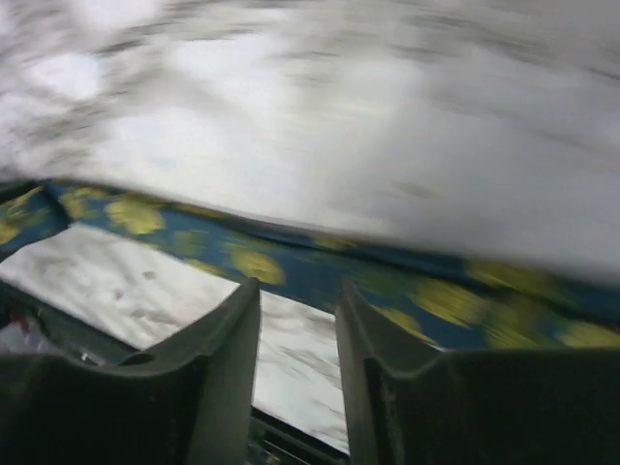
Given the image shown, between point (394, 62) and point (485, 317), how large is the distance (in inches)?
3.89

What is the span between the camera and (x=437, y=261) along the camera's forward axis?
157 mm

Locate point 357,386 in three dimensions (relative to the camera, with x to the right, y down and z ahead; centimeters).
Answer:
(1.0, 3.3, 8.2)

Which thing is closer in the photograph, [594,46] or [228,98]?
[594,46]

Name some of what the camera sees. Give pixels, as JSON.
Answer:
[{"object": "tie", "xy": [292, 266]}]

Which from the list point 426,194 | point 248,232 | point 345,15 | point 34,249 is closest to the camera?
point 345,15

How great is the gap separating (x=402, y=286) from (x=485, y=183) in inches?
2.16

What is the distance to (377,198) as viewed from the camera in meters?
0.156

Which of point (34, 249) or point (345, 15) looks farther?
point (34, 249)

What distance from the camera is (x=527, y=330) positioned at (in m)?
0.138

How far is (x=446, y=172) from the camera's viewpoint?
137 millimetres

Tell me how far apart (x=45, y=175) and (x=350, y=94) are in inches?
10.44

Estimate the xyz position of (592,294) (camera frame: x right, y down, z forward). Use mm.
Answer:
(99, 21, 133)

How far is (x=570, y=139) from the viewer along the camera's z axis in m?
0.112

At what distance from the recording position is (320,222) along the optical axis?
0.589 feet

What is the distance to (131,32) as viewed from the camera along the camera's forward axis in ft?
0.551

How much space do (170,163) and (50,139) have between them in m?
0.111

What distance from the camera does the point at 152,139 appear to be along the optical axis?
0.666 feet
